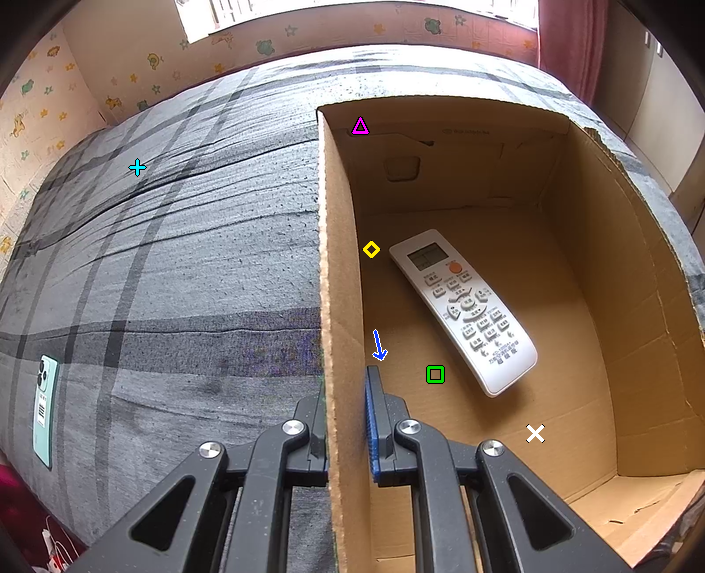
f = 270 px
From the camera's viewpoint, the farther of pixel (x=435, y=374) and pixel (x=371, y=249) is pixel (x=371, y=249).
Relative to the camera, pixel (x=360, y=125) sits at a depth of 16.3 cm.
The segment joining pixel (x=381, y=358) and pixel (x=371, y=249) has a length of 9.1 cm.
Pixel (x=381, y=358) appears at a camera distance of 18.4 cm.
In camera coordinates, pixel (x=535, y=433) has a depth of 14.3 cm.
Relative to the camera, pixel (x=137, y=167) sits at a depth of 39.0 cm.
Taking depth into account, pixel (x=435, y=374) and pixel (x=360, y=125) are 18.2 cm apart.
